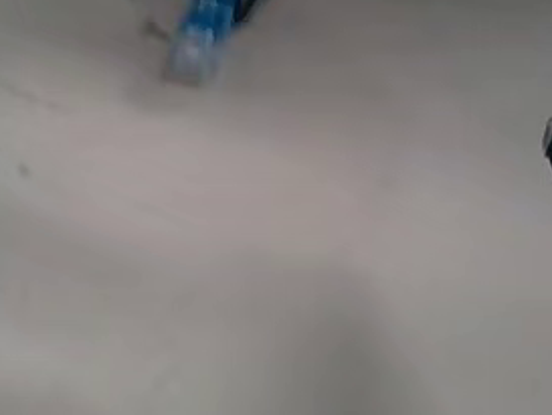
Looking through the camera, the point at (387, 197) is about 6.7 in away.
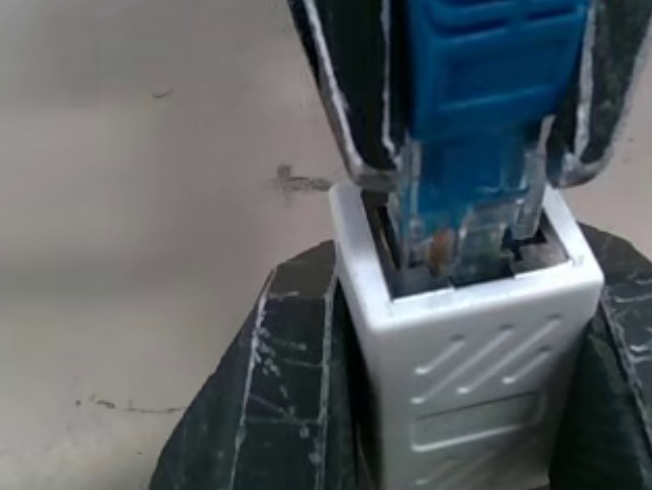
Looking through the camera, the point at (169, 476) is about 2.5 in away.
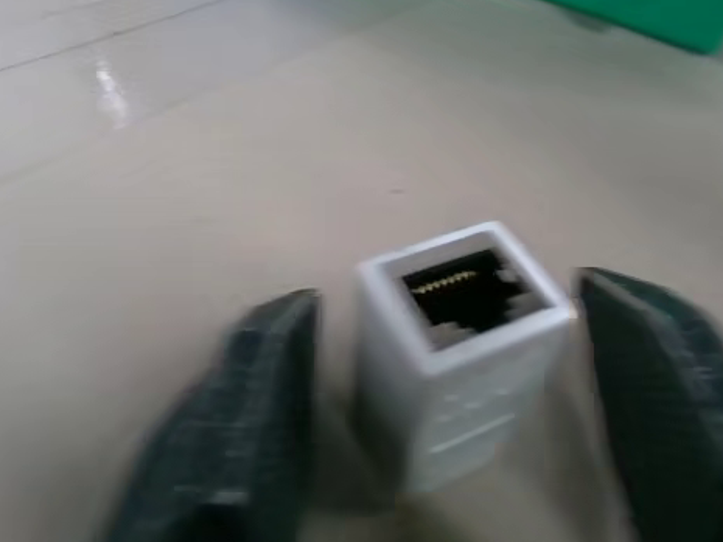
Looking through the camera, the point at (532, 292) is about 3.3 in away.
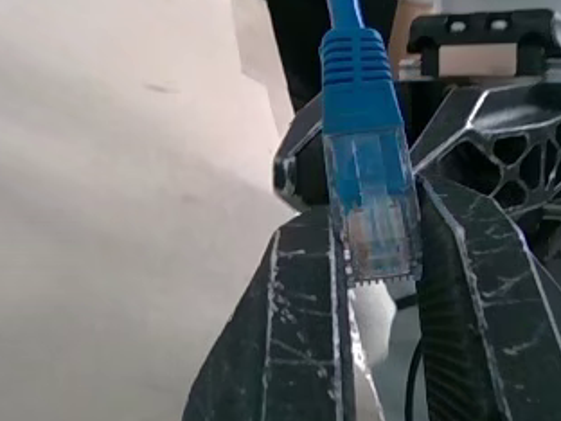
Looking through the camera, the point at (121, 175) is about 12.6 in away.
